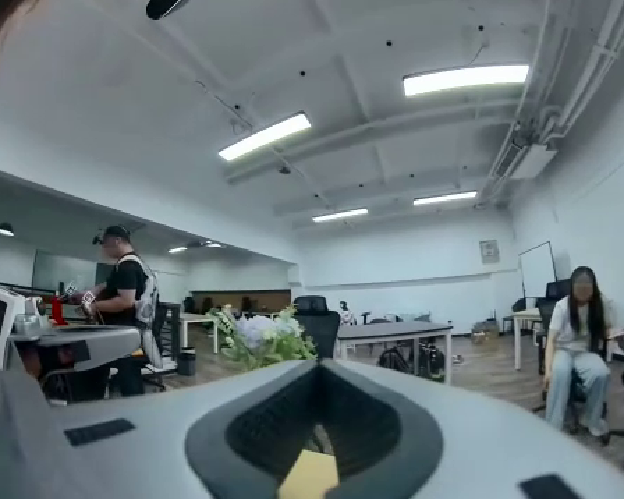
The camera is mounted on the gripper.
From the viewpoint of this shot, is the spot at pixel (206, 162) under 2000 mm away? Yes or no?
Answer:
No
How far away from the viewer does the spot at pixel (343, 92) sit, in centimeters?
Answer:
Its depth is about 233.7 cm.
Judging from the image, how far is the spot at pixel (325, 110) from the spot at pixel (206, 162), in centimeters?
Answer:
About 227.6 cm apart.
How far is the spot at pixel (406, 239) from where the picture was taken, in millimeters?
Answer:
Maybe 4841 mm.
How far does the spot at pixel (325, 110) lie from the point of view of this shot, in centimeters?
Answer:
It's about 261.6 cm away.
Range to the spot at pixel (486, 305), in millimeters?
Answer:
Close to 3804 mm.
